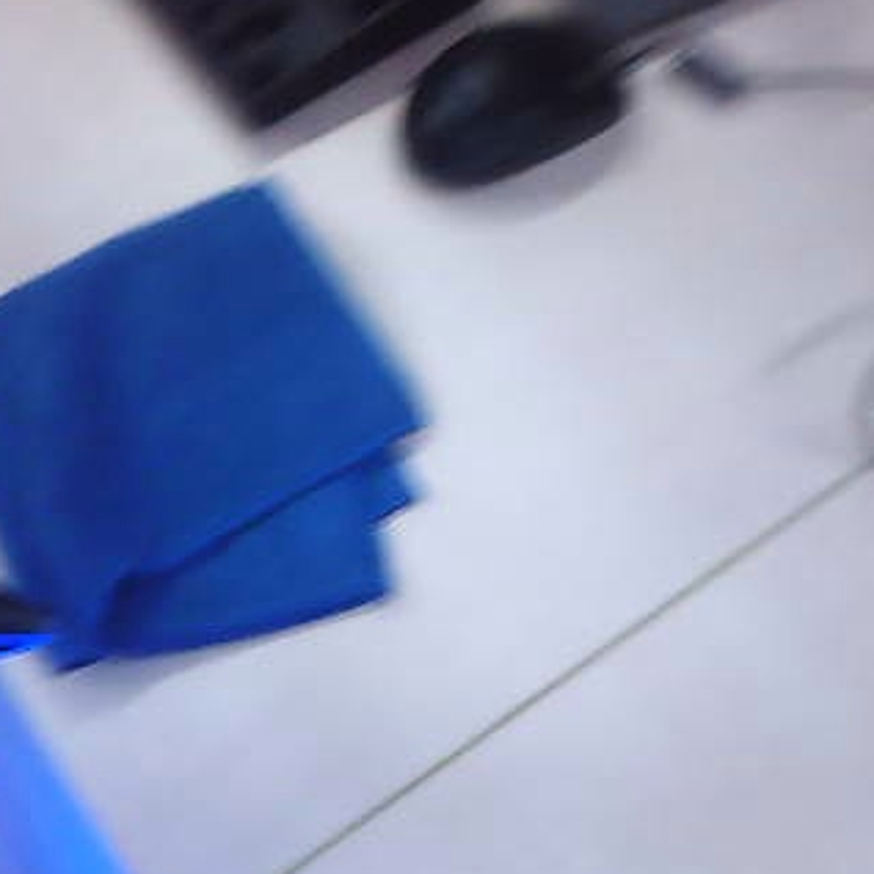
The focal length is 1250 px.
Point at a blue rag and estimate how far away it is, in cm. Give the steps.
Pixel: (186, 417)
Edge pixels: (115, 241), (271, 630)
Size in pixels = √((271 - 115)² + (630 - 241)²) = 419 px
True size ≈ 17.4 cm
Distance = focal length × true size / size in pixels = 1250 × 17.4 / 419 = 51.9 cm
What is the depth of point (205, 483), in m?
0.493
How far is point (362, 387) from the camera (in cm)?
51.3
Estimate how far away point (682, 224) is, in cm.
57.0
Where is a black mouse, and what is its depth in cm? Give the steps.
Pixel: (516, 95)
Edge pixels: (407, 148), (609, 47)
Size in pixels = √((609 - 407)² + (148 - 47)²) = 226 px
True size ≈ 10.3 cm
Distance = focal length × true size / size in pixels = 1250 × 10.3 / 226 = 57.0 cm
